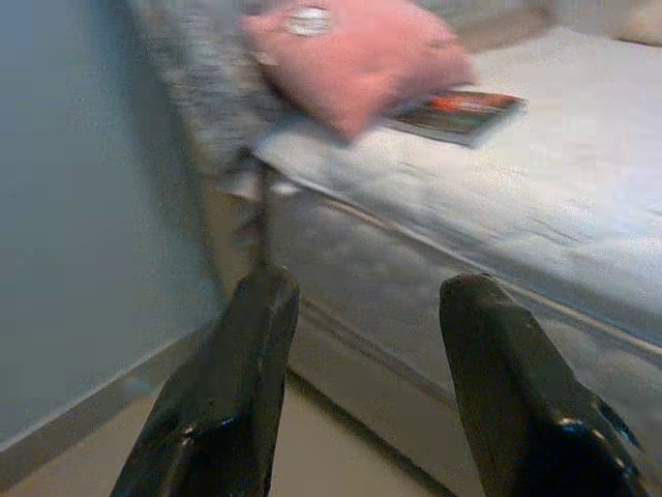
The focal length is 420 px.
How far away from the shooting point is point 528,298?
46.6cm

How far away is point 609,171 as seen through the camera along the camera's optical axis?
0.509 metres

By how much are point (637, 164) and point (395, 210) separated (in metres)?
0.303

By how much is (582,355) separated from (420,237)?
22.1cm

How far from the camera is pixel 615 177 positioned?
19.55 inches

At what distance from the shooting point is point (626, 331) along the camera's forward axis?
0.407m

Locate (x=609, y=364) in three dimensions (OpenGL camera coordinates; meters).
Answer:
(0.278, -0.115, -0.425)

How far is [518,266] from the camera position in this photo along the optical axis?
46.5cm

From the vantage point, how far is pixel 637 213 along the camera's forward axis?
441mm

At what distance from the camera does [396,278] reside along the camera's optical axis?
1.929 ft

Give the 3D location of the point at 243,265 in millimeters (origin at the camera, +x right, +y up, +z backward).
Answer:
(-182, -29, -847)

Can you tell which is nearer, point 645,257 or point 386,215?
point 645,257

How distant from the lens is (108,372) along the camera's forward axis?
2.849 ft

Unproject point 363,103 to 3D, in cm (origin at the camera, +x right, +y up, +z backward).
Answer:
(4.3, 22.1, -63.2)

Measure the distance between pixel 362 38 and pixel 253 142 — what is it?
0.774 feet

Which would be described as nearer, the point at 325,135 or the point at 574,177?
the point at 574,177

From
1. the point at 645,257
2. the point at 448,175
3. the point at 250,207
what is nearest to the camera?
the point at 645,257

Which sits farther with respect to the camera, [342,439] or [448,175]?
[342,439]

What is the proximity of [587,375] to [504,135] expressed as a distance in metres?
0.342

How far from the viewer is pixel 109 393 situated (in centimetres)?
87.9

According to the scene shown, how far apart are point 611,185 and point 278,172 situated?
17.89 inches

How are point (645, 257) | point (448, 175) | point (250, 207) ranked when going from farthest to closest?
point (250, 207) → point (448, 175) → point (645, 257)

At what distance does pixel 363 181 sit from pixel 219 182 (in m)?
0.255
